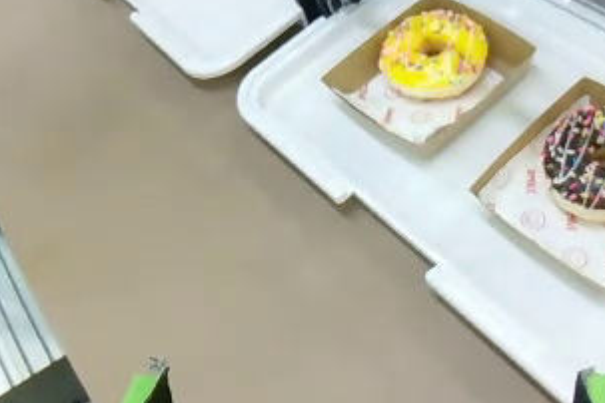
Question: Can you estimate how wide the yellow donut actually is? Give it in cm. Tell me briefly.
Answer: Just about 9.0 centimetres.

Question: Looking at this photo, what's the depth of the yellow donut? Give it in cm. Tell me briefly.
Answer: 62.3 centimetres, roughly.

